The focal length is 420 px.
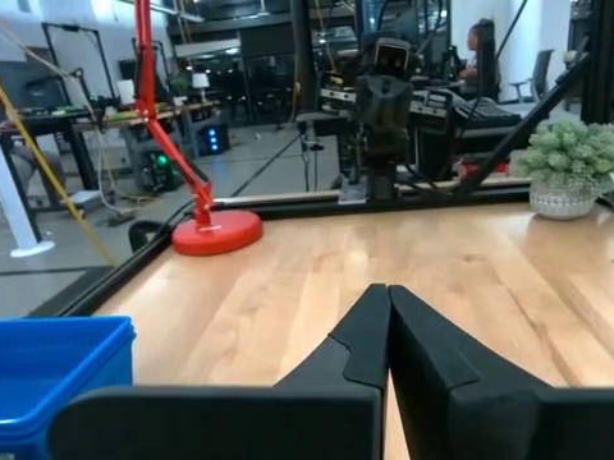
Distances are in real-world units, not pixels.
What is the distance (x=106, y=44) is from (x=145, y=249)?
489.1 centimetres

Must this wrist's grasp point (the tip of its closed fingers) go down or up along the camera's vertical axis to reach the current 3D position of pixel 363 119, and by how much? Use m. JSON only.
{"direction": "up", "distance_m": 0.166}

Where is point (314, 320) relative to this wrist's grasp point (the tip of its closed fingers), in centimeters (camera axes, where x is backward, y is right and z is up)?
(-32.9, -1.3, -7.5)

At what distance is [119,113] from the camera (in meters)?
3.811

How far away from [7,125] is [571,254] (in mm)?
4179

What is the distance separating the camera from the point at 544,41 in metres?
3.518

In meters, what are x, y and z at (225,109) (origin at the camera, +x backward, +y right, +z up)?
(-4.668, -0.878, 1.328)

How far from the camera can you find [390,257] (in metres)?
0.556

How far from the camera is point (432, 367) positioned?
6.2 centimetres

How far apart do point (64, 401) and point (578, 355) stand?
381 millimetres

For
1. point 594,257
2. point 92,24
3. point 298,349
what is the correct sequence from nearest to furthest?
point 298,349 < point 594,257 < point 92,24

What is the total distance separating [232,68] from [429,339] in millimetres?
4864

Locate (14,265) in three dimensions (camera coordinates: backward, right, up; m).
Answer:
(-3.094, -2.039, -0.248)

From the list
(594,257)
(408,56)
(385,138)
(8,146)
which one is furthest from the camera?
(8,146)

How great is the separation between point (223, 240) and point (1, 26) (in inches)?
179.84

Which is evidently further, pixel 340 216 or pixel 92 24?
pixel 92 24

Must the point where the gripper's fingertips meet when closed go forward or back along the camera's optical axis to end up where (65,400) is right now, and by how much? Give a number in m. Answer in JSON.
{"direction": "forward", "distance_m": 0.166}

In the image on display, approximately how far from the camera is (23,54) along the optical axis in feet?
13.092

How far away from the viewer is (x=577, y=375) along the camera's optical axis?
302mm

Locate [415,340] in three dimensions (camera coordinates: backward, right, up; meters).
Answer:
(-0.072, 0.019, -0.020)

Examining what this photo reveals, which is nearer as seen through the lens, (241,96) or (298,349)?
(298,349)

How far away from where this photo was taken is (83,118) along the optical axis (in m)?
3.762

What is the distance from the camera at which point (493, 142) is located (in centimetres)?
103.1

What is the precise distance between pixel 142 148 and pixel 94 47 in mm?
1183

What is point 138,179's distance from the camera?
14.632 feet

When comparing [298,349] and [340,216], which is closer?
[298,349]

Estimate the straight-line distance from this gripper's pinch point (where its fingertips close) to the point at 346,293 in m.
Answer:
0.378
